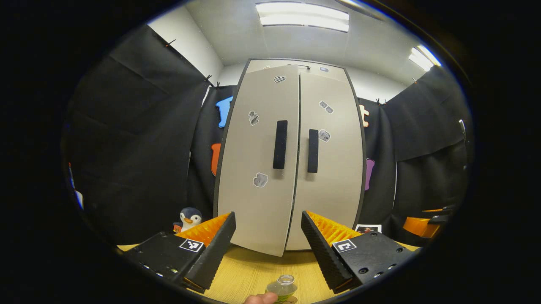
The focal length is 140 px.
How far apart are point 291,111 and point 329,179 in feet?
0.992

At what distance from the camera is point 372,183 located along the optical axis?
2.887 ft

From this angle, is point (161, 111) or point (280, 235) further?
point (161, 111)

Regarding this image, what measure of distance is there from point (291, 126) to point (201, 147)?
89.3 cm

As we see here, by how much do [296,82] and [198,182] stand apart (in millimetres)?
1056

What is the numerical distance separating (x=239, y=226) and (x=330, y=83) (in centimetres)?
75.6

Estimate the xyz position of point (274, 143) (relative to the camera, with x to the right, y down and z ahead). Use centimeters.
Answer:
(1.3, -4.0, 45.1)

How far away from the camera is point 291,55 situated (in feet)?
5.746

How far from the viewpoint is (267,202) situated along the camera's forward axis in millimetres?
413

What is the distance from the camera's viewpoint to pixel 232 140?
1.569 feet

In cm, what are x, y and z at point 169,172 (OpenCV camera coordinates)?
(-73.4, 15.0, 77.7)

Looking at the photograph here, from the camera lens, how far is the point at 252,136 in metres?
0.469

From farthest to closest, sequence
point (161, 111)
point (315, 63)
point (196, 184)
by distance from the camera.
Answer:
point (196, 184) → point (161, 111) → point (315, 63)

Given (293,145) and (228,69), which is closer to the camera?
(293,145)

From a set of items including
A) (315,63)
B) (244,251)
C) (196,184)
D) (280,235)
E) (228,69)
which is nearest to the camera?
(280,235)

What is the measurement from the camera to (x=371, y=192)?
0.864m

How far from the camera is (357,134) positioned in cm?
43.1

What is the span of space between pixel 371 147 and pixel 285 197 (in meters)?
1.052

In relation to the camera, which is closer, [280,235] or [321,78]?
[280,235]

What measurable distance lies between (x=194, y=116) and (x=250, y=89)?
2.647 ft

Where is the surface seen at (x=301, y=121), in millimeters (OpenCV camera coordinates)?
(113, -129, 457)

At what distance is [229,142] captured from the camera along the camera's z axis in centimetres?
48.0

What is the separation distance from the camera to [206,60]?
1.574 metres
